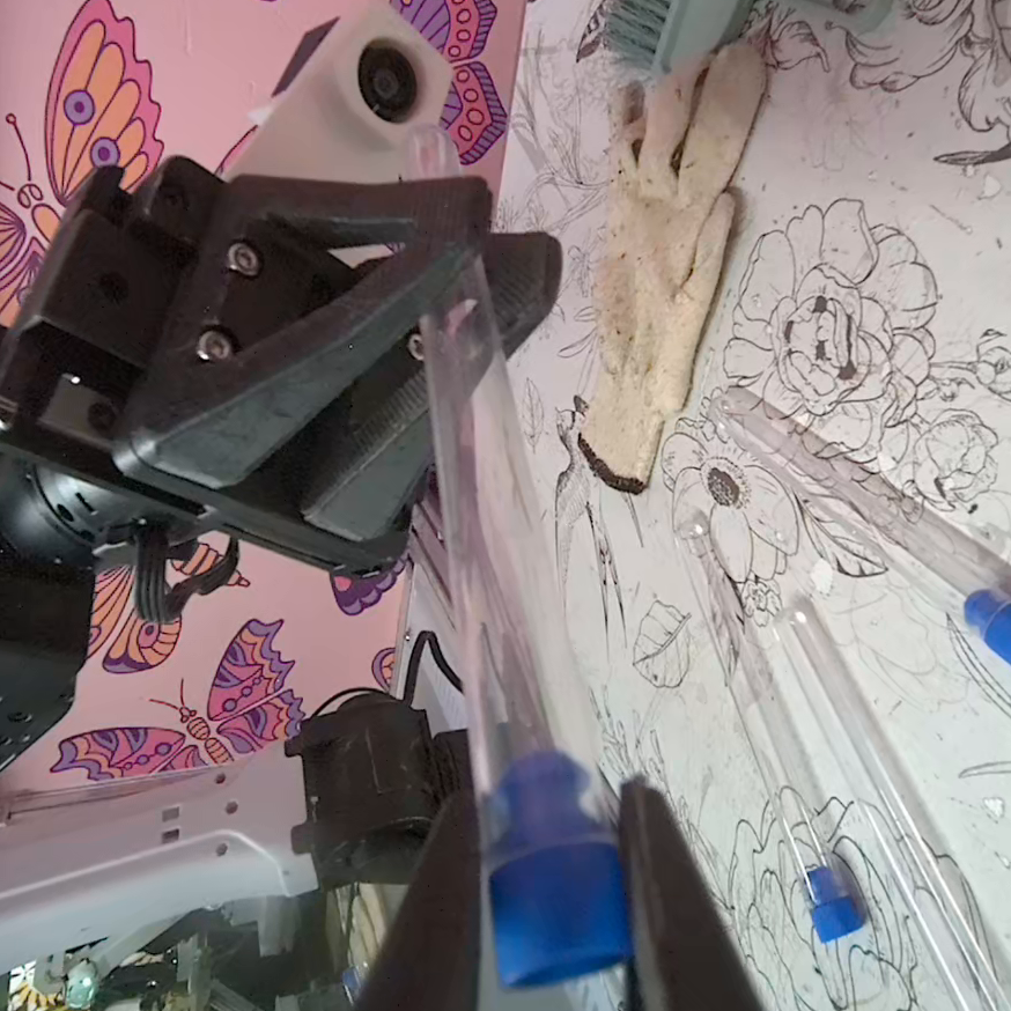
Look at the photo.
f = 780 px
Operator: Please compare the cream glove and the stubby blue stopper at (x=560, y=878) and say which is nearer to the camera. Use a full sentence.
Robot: In the comparison between the cream glove and the stubby blue stopper at (x=560, y=878), the closer to the camera is the stubby blue stopper.
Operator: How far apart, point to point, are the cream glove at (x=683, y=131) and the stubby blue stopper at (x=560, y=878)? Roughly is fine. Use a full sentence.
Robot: The 3D distance between the cream glove at (x=683, y=131) and the stubby blue stopper at (x=560, y=878) comes to 13 inches.
